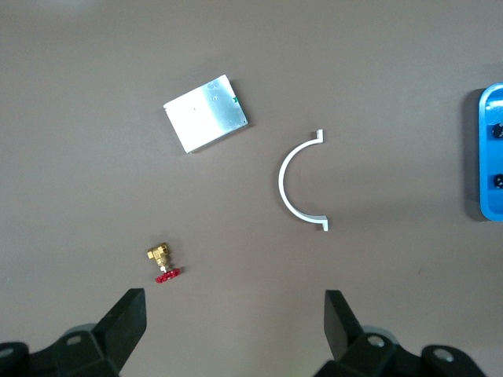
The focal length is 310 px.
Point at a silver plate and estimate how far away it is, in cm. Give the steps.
Location: (207, 113)
Edges: (174, 129), (237, 98)
Size in the image = √((237 − 174)² + (129 − 98)²) = 70 px
Real size ≈ 13.1 cm
Depth = focal length × real size / size in the image = 310 × 13.1 / 70 = 58.0 cm
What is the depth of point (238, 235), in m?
0.64
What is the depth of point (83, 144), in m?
0.61
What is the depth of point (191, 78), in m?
0.60
